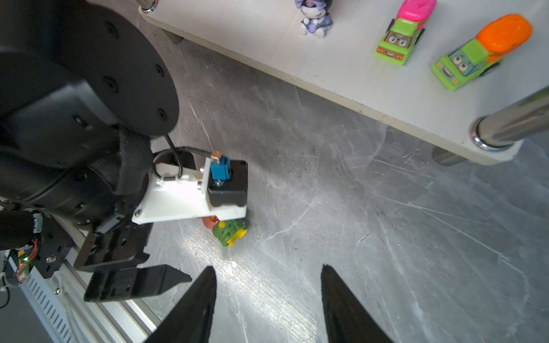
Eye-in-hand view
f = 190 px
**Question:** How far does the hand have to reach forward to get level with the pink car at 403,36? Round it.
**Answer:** Around 14 centimetres

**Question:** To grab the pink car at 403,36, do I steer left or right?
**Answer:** Right

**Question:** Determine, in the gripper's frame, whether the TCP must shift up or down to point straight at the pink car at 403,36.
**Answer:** Up

